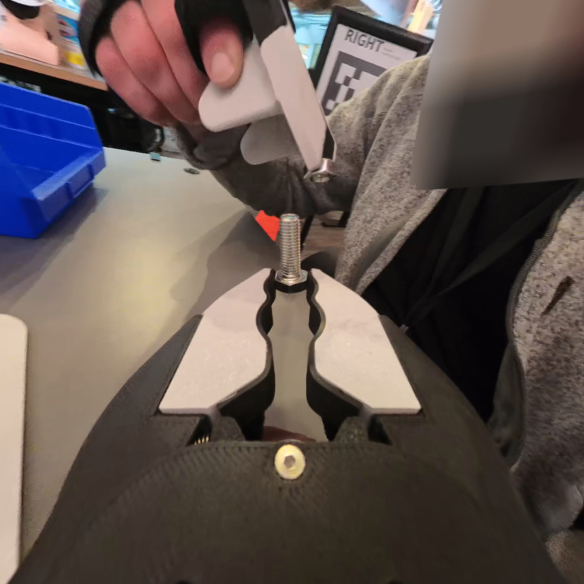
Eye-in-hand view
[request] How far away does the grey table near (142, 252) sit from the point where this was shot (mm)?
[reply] The camera is 306mm from the grey table near (142, 252).
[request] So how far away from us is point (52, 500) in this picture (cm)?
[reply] Its depth is about 13.3cm.
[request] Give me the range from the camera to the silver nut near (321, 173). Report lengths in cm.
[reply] Roughly 13.2cm from the viewpoint.
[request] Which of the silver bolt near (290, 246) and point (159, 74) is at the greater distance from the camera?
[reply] I think point (159, 74).
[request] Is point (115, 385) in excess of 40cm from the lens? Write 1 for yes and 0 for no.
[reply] 0
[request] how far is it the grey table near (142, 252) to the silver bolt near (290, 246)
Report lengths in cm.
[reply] Somewhere around 26.8cm.
